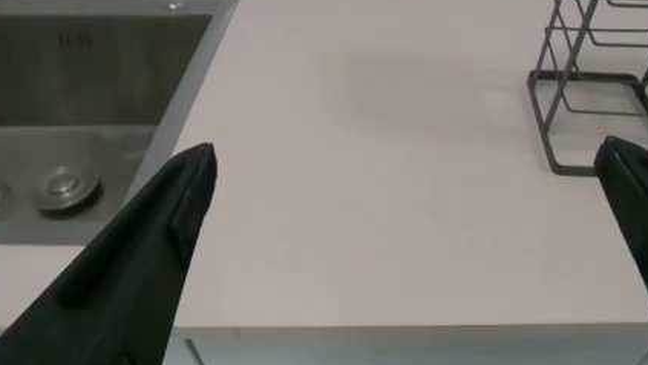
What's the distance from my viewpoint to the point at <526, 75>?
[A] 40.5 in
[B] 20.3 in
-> [B]
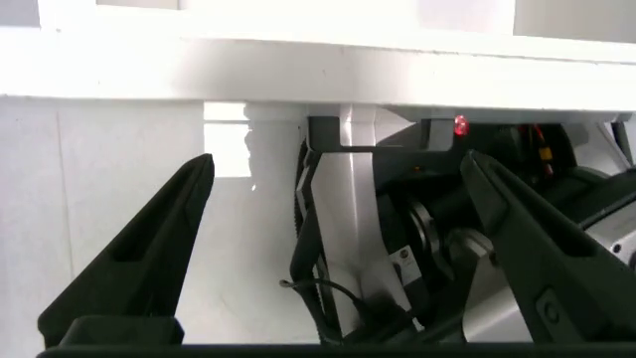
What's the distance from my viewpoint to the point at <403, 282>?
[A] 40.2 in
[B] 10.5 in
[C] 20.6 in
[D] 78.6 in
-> [C]
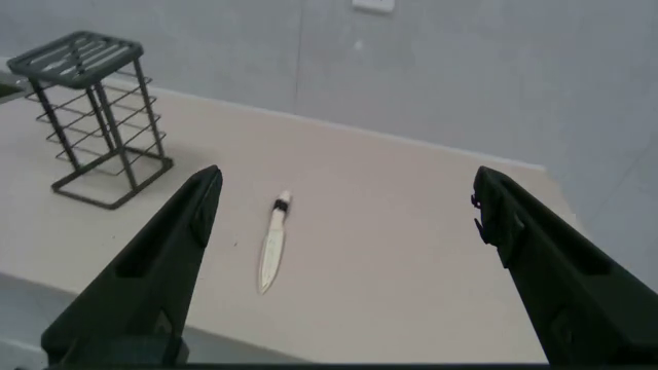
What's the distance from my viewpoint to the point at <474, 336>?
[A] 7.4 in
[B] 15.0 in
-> [B]
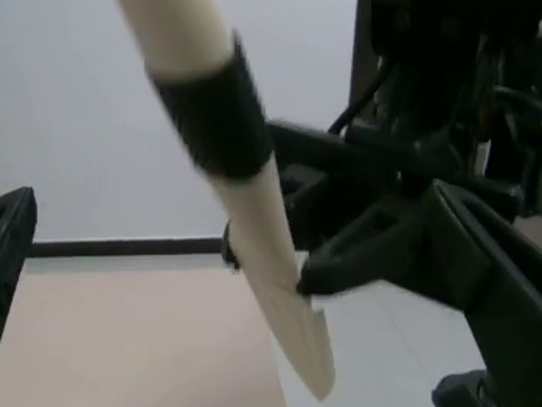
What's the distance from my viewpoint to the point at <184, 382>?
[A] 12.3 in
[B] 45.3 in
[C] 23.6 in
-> [C]
